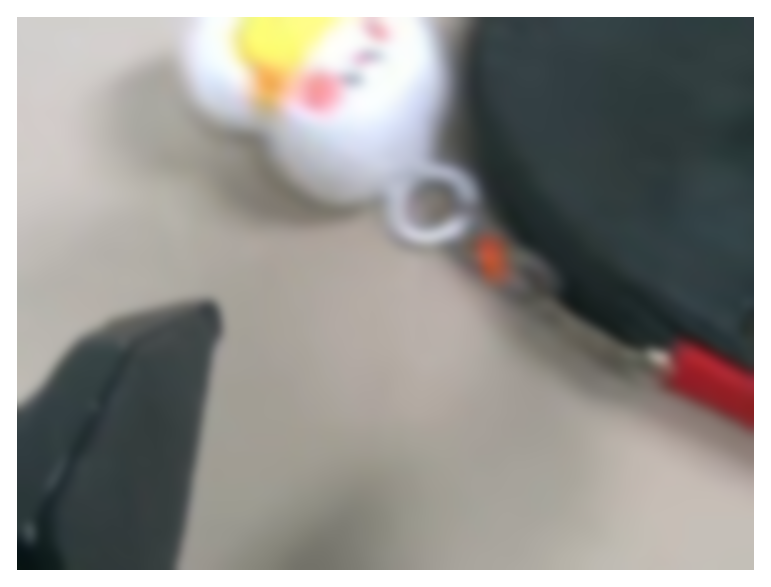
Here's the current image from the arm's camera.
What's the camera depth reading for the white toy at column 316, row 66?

~17.6 centimetres

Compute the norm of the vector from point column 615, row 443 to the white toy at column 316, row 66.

~10.4 centimetres

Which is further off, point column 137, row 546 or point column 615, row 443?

Point column 615, row 443

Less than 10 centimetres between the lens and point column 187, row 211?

Nope

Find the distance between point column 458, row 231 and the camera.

~19.0 centimetres

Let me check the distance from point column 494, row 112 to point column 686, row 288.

~6.3 centimetres

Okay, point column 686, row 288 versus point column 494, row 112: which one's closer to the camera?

Point column 686, row 288

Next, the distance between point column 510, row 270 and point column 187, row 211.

~8.0 centimetres

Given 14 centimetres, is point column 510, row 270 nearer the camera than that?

Nope

